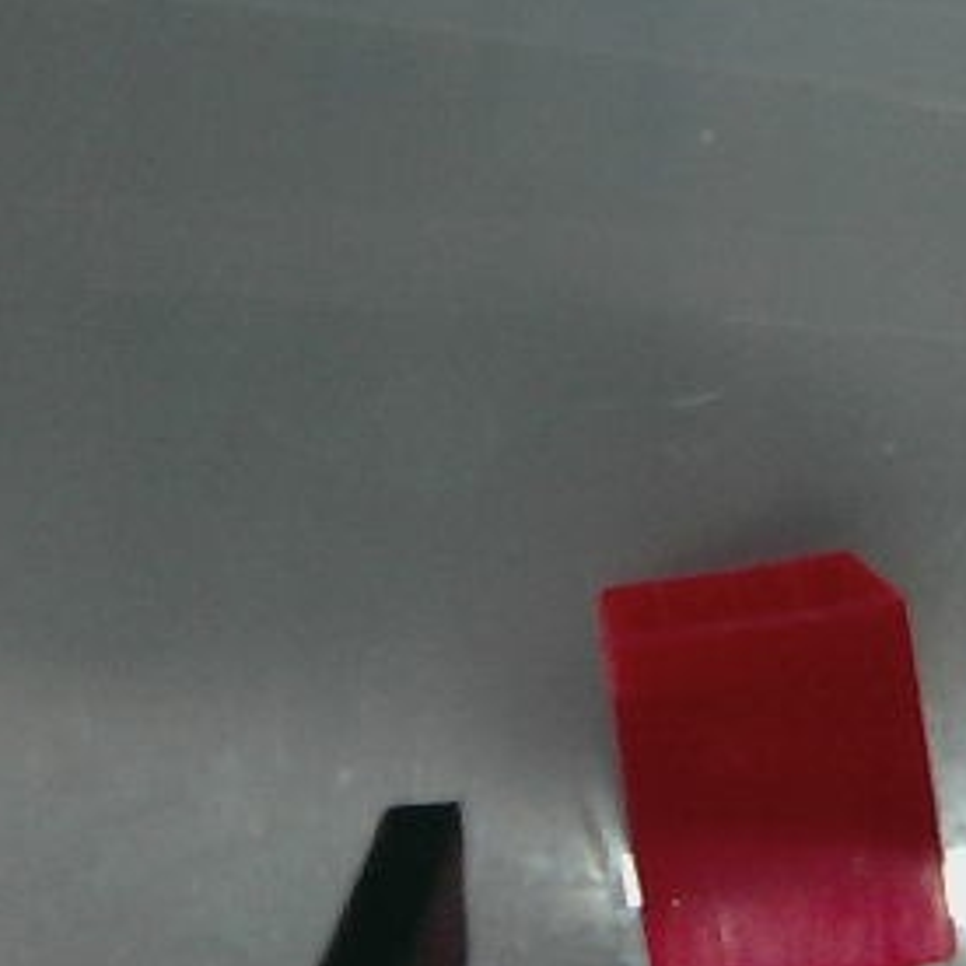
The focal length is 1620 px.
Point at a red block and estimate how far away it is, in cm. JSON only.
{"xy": [761, 680], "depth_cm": 15.9}
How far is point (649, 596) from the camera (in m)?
0.181
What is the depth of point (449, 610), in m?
0.194
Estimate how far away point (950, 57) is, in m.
0.202
